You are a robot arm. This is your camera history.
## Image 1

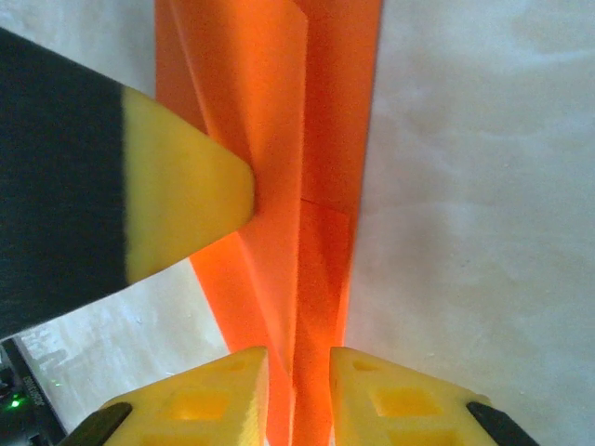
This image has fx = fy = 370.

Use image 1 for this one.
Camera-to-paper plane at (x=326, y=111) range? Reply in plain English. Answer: Seen from the camera, the paper plane at (x=326, y=111) lies at a depth of 3.6 in.
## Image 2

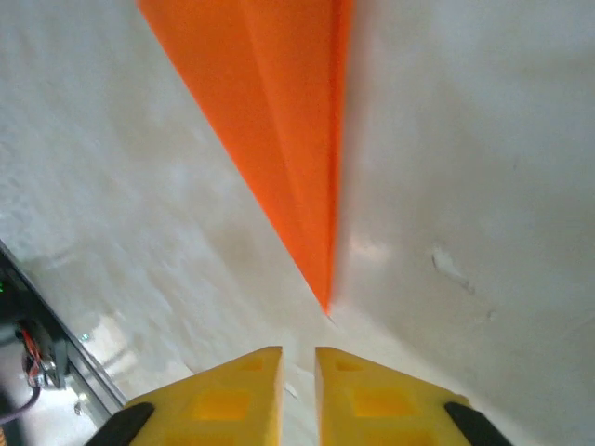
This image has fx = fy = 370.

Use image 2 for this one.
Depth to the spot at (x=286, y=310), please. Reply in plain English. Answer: From where the picture was taken, the spot at (x=286, y=310) is about 5.0 in away.
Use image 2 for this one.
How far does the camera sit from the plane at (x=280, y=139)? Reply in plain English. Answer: The plane at (x=280, y=139) appears at a camera distance of 4.4 in.
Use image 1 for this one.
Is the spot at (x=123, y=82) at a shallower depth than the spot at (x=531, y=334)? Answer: No.
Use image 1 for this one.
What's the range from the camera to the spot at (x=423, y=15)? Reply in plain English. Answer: The spot at (x=423, y=15) has a depth from the camera of 2.9 in.
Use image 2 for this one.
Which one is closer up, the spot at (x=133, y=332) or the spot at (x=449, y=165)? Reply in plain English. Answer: Depth-wise, of the spot at (x=133, y=332) and the spot at (x=449, y=165), the nearer is the spot at (x=449, y=165).
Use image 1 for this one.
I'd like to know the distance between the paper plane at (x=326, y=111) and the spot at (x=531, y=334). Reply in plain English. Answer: The vector from the paper plane at (x=326, y=111) to the spot at (x=531, y=334) has a length of 2.6 in.
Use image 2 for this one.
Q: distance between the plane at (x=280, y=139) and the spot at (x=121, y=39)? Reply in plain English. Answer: The plane at (x=280, y=139) and the spot at (x=121, y=39) sit about 3.8 in from each other.
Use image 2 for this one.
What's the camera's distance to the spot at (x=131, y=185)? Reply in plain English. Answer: The spot at (x=131, y=185) has a depth from the camera of 6.9 in.
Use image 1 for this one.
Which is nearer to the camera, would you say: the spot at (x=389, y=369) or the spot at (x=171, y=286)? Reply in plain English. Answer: Comparing how far the spot at (x=389, y=369) and the spot at (x=171, y=286) are from the camera, the nearer is the spot at (x=389, y=369).
